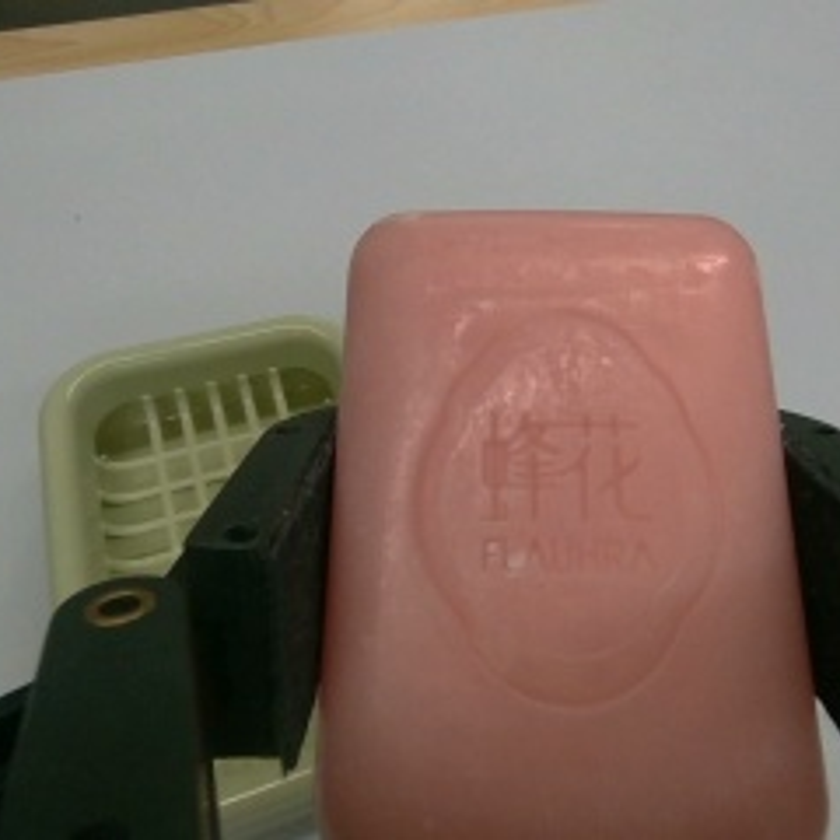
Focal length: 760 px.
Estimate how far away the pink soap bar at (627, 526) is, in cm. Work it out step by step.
Physical size ≈ 4.9 cm
Endpoints: (334, 526), (789, 526)
Size in pixels = 789 - 334 = 455 px
Distance from the camera = focal length * physical size / size in pixels = 760 * 4.9 / 455 = 8.2 cm
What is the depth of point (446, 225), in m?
0.090
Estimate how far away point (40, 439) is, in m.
0.187
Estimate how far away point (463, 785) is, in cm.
7.2
